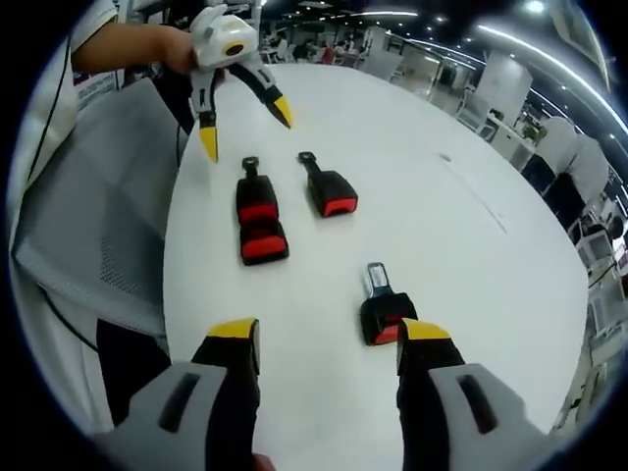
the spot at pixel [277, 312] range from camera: 19.1 centimeters
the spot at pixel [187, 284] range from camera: 19.0 centimeters
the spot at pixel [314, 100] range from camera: 54.0 centimeters
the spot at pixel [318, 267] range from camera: 23.0 centimeters
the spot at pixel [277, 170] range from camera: 32.6 centimeters
